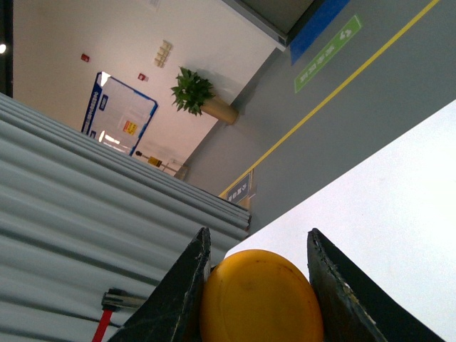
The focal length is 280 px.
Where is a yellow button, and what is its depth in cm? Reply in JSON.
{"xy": [260, 300], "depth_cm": 7.6}
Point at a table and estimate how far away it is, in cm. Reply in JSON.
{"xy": [399, 214], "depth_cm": 41.4}
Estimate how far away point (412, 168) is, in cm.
42.8
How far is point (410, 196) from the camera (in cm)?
41.1
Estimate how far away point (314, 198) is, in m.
0.601
